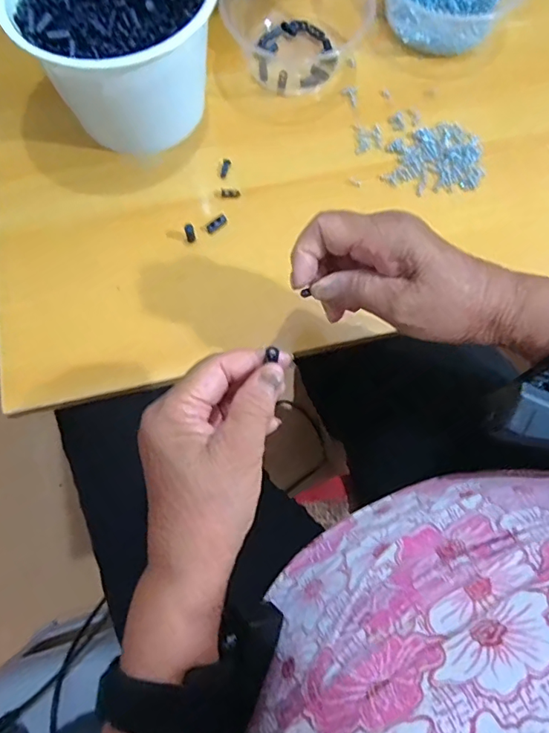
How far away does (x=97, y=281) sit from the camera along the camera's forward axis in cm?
42.9

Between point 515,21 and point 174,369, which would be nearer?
point 174,369

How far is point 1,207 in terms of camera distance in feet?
1.469

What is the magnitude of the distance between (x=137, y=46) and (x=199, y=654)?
1.492 ft

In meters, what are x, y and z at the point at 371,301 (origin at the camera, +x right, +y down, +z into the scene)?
(0.057, -0.038, 0.296)

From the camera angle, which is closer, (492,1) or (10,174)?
(10,174)

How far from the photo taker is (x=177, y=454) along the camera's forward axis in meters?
0.253

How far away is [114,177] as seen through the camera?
1.521ft

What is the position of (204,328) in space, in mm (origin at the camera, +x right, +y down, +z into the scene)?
(-60, -32, 428)

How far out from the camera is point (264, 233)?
17.60 inches

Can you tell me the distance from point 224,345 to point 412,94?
0.312m

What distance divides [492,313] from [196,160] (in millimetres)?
314

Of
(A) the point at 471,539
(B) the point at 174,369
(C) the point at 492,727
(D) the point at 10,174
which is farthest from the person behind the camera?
(D) the point at 10,174

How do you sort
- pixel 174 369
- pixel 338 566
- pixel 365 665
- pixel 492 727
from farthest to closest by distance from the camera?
1. pixel 174 369
2. pixel 338 566
3. pixel 365 665
4. pixel 492 727

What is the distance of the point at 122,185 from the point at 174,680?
399 mm

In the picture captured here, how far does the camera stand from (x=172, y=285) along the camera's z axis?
43.3cm

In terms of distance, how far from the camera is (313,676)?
253 millimetres

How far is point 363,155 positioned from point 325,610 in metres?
0.391

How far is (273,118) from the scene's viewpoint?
18.98 inches

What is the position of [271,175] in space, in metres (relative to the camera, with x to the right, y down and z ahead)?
(-0.003, -0.175, 0.463)

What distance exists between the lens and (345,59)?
49.9 cm
